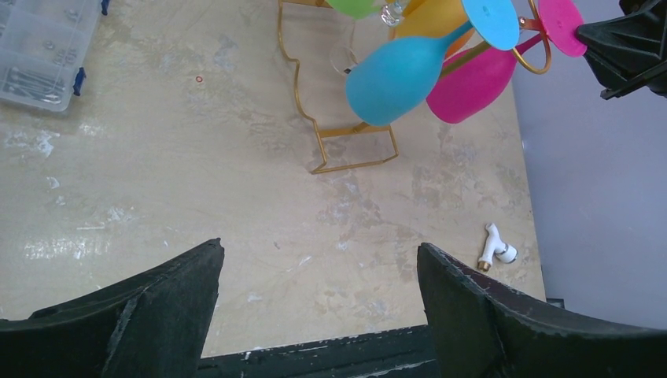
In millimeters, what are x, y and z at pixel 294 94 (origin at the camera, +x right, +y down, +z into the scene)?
(-74, -162, 566)

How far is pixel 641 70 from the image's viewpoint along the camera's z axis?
1.130ft

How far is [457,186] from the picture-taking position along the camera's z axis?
72.2cm

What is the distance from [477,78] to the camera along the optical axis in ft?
1.315

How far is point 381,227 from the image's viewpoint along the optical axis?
60.0 cm

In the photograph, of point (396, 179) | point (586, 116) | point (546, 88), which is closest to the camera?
point (396, 179)

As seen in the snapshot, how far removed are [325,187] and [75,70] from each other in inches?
14.12

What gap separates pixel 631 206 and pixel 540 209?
0.192 m

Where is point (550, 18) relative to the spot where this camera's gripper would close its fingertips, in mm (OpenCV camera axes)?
(215, -194, 179)

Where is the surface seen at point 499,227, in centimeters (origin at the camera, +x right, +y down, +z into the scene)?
(36.7, 8.2, 76.5)

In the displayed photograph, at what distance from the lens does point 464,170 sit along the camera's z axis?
745 mm

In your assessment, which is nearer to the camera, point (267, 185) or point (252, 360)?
point (252, 360)

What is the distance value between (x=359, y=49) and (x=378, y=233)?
0.360 meters

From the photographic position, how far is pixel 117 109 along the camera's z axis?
43.0 centimetres

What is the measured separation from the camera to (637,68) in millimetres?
344

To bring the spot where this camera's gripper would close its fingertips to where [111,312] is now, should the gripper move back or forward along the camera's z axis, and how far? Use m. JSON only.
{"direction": "back", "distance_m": 0.075}

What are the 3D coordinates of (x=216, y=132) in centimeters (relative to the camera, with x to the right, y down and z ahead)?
(-17.7, -8.6, 48.8)

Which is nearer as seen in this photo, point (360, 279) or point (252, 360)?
point (252, 360)

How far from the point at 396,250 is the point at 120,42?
1.715 ft

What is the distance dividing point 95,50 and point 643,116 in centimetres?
100.1

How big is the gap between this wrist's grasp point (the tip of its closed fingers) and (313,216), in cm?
39.2

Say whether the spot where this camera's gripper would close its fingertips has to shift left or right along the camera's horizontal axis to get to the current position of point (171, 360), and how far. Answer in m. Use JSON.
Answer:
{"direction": "left", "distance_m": 0.042}

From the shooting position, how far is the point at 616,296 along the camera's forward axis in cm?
72.1

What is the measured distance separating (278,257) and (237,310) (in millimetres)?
91

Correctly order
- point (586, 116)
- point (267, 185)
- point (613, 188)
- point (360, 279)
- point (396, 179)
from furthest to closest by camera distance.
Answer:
point (586, 116)
point (613, 188)
point (396, 179)
point (360, 279)
point (267, 185)

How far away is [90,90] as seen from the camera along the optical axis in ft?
1.375

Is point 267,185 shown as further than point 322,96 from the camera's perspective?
No
